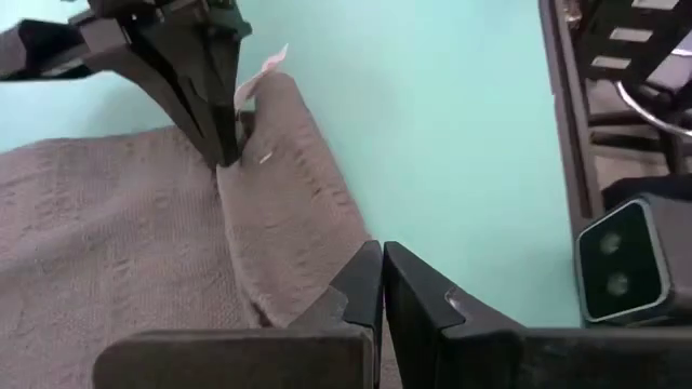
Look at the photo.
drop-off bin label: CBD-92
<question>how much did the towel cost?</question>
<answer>can't tell from the photo</answer>
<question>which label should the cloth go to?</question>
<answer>it should go to the bin labelled CBD-92.</answer>
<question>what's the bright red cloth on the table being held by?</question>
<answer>the cloth is actually greyish brown, not bright red, and a black gripper is holding it.</answer>
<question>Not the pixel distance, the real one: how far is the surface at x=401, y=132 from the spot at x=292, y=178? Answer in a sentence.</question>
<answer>The direct distance between the surface at x=401, y=132 and the spot at x=292, y=178 works out to 3.1 inches.</answer>
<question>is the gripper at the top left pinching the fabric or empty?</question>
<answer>pinching the fabric</answer>
